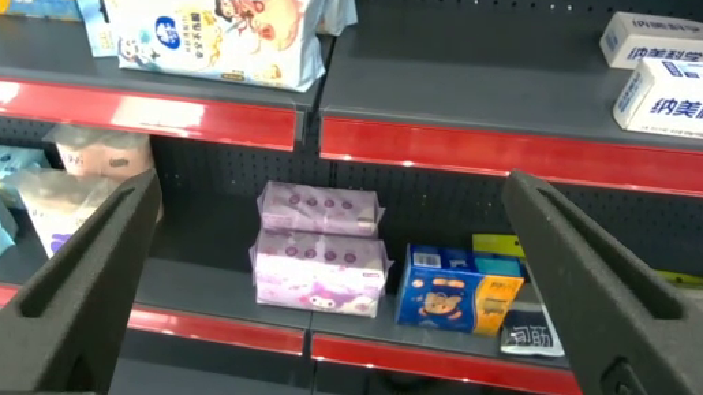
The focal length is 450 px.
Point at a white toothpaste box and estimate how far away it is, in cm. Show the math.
Position in the image: (679, 97)
Edges: (674, 135), (681, 61)
Size in the image = sqrt((681 - 674)**2 + (135 - 61)**2) = 74 px
Actual size ~ 6.4 cm
Depth = focal length * actual size / size in the image = 450 * 6.4 / 74 = 38.9 cm
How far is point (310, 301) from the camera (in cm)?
69.7
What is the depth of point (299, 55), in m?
0.417
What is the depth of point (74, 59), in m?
0.476
